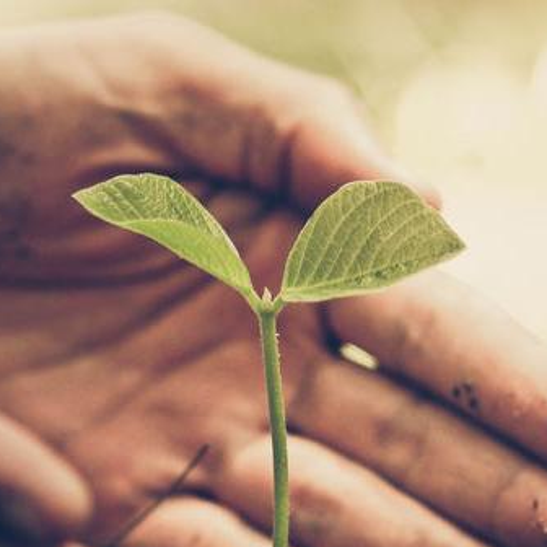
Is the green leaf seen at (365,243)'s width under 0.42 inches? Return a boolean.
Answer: False
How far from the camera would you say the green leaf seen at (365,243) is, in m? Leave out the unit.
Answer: 0.300
